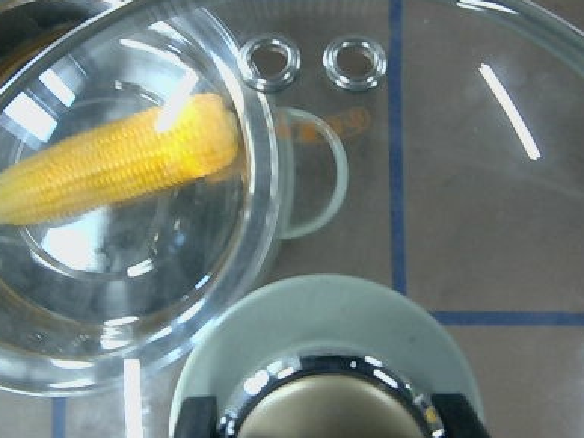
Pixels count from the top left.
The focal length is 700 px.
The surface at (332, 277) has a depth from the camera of 17 centimeters.
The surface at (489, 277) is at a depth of 46 centimeters.
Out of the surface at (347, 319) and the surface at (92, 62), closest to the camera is the surface at (347, 319).
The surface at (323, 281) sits 17 centimeters from the camera.
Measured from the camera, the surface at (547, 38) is 21 centimeters away.
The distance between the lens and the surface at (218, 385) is 16 centimeters.
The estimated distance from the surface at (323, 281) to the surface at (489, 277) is 32 centimeters.
